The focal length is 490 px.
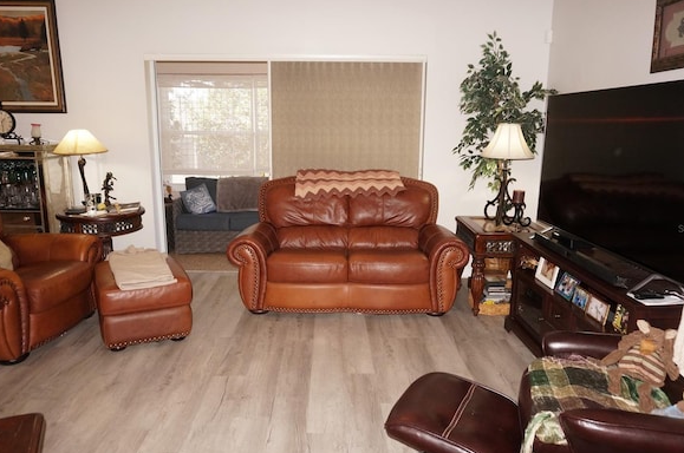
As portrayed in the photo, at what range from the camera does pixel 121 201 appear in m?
4.90

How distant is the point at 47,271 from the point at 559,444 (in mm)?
3118

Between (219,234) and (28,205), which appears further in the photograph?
(219,234)

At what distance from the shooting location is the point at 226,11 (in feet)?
14.8

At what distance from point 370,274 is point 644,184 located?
190 cm

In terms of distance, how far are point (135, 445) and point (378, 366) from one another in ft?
4.65

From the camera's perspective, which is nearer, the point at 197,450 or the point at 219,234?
the point at 197,450

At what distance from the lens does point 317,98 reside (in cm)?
476

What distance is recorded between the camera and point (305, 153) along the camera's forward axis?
192 inches

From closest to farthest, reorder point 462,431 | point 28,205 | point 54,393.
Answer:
point 462,431
point 54,393
point 28,205

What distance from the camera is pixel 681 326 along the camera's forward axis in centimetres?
188

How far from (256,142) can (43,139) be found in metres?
2.70

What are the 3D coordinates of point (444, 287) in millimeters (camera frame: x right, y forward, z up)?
(768, 3677, -455)

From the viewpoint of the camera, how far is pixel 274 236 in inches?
159

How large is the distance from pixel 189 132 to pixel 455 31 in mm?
3927

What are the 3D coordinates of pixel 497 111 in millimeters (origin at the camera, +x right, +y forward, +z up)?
(1309, 4135, 967)

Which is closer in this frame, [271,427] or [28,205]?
[271,427]

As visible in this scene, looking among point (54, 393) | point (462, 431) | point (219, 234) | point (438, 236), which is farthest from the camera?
point (219, 234)

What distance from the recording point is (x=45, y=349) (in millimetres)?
3220

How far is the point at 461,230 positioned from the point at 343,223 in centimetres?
101

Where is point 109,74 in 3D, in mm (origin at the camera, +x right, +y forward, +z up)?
(-2194, 4648, 1431)

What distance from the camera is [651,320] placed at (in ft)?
7.20

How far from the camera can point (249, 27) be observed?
4531 mm
